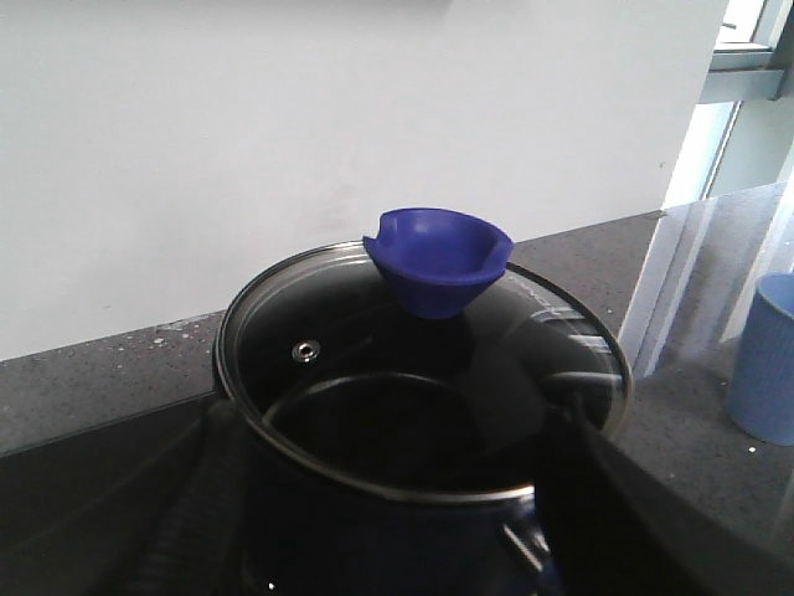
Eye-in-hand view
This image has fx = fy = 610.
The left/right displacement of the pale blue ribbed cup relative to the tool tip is 264 millimetres to the right.
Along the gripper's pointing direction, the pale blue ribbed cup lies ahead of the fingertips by 281 millimetres.
